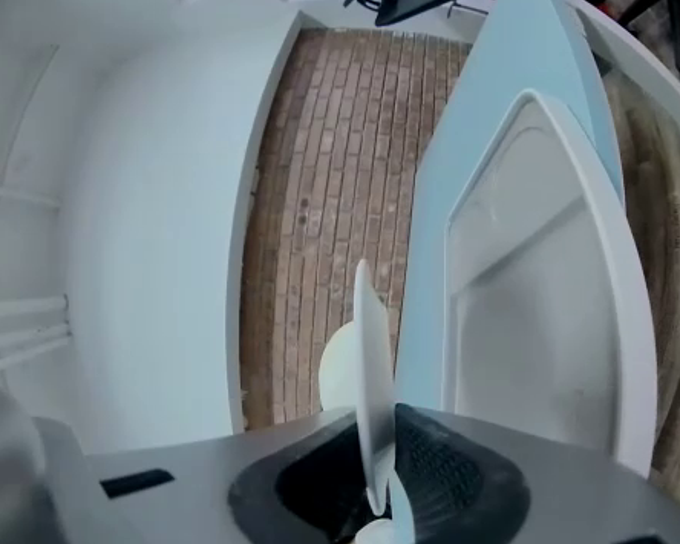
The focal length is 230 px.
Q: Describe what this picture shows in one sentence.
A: A wide-angle view from a gripper shows its jaws holding a thin white object, with a pale tray on a light blue surface to the right and a brick-patterned area behind.
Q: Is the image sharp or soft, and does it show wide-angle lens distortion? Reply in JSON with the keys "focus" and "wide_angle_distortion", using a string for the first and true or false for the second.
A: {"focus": "soft", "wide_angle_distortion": true}
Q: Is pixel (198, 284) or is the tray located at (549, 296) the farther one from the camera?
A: pixel (198, 284)
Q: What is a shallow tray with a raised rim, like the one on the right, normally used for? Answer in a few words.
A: Holding or carrying items
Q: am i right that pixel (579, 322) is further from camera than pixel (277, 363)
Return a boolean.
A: false
